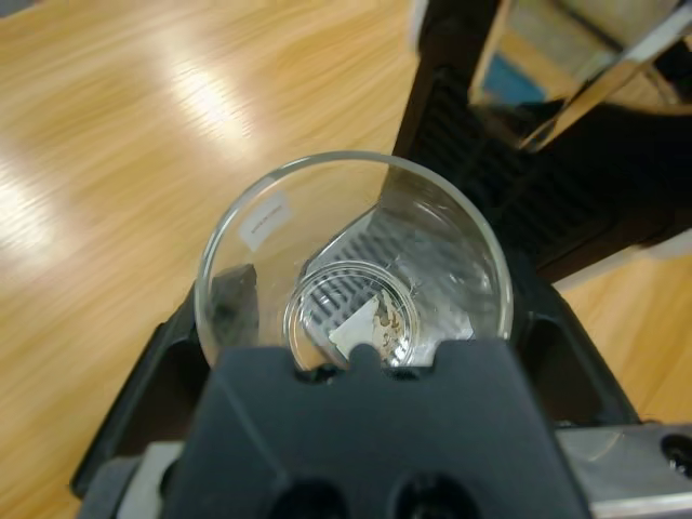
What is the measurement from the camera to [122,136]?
0.209m

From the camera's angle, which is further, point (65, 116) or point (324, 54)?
point (324, 54)

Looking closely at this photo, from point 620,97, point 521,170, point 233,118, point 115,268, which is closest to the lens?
point 620,97

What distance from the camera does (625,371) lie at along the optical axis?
19.5cm

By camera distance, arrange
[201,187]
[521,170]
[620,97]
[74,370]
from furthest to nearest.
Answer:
[201,187] > [74,370] > [521,170] > [620,97]

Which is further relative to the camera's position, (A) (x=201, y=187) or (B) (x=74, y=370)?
(A) (x=201, y=187)

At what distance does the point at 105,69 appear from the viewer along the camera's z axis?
8.91 inches

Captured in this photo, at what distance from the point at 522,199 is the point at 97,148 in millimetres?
247

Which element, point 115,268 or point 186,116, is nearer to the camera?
point 115,268

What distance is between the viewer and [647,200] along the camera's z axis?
0.077 metres

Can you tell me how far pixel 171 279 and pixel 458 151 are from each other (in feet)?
0.529

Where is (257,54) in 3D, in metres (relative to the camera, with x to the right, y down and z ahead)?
(-0.074, -0.176, 0.249)

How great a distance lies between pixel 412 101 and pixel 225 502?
0.124 meters

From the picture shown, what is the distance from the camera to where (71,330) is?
0.165 m

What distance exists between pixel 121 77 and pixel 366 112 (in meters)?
0.177

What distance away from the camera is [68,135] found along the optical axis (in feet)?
0.669

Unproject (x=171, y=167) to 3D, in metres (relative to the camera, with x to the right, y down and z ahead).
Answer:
(-0.116, -0.072, 0.205)

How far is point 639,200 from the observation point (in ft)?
0.257

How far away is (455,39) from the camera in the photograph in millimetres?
85

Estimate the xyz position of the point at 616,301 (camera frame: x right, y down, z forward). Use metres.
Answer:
(0.175, 0.014, 0.211)

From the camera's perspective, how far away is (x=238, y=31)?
0.255 meters

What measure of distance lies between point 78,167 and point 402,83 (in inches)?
9.27

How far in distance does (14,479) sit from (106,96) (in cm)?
23.3
